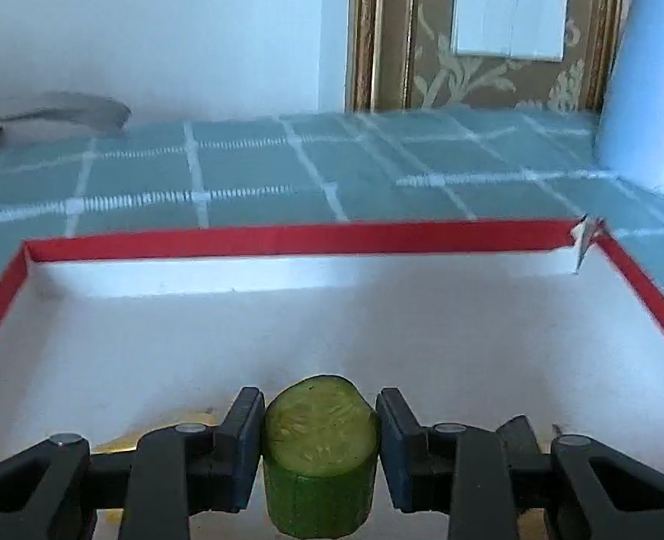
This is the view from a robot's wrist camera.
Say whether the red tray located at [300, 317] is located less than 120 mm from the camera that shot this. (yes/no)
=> no
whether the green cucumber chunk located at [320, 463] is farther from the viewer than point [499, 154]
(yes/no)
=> no
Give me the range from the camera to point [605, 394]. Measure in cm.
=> I'd estimate 23.5 cm.
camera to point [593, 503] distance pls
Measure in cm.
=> Estimated at 7.2 cm.
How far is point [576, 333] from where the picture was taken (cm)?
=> Looks like 27.3 cm.
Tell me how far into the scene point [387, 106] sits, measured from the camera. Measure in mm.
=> The camera is 654 mm from point [387, 106].
